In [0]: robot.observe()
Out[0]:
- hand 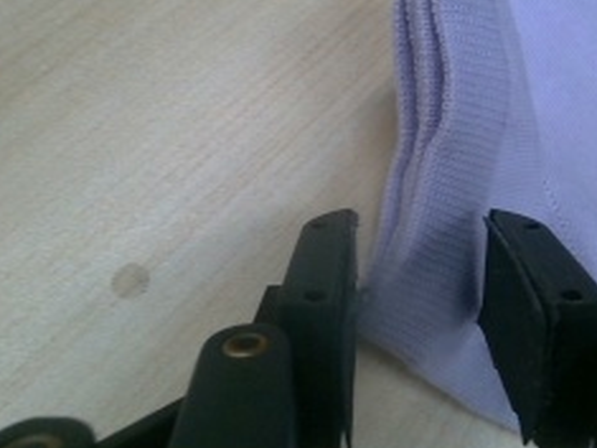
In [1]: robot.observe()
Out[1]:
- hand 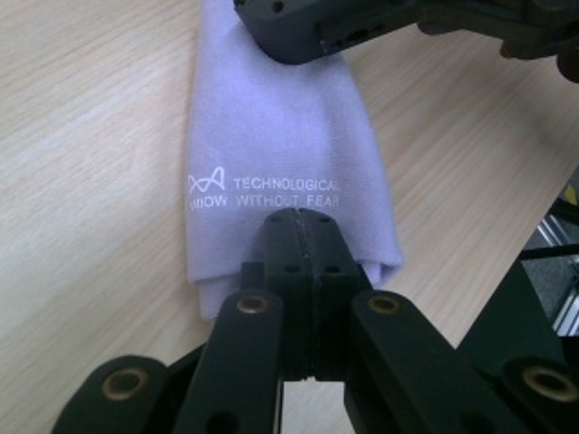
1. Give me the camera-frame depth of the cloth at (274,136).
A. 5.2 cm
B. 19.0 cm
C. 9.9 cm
C
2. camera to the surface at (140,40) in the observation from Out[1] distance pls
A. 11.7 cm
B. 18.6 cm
A
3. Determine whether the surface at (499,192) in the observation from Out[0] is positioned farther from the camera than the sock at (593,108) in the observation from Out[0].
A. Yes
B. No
B
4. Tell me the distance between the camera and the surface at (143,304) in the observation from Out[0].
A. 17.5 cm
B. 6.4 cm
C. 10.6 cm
C
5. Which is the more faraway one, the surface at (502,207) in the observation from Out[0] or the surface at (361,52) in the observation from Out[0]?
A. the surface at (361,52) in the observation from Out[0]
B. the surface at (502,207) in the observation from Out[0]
A
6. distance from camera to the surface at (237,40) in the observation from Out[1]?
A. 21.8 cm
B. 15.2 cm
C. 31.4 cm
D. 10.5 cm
D
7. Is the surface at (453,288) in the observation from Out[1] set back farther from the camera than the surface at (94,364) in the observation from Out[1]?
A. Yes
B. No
A
